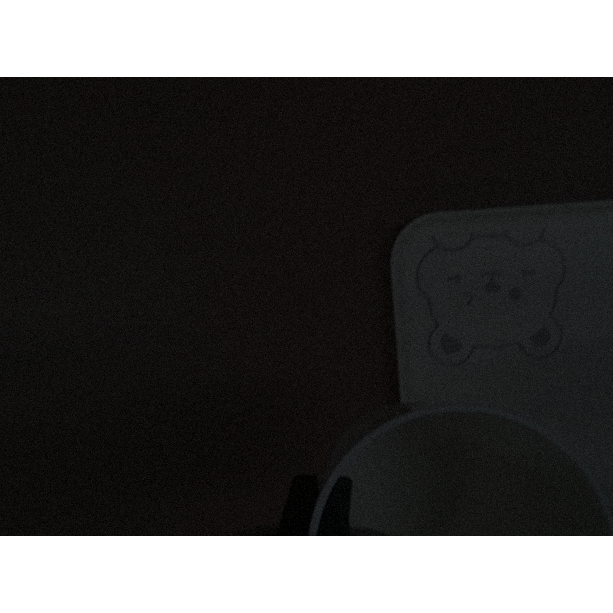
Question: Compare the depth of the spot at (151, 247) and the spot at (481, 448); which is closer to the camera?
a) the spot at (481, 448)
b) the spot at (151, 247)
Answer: a)

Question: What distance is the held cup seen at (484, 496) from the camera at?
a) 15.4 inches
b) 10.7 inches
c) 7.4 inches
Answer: c)

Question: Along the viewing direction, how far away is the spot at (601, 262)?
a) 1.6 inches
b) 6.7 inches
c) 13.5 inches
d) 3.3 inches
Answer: c)

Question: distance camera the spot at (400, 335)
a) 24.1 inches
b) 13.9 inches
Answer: b)

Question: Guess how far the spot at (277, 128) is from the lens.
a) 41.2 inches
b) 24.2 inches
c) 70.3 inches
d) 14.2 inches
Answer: d)

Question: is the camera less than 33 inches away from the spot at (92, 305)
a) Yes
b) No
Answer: a)

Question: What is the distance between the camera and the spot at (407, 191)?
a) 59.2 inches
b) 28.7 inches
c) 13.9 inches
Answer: c)

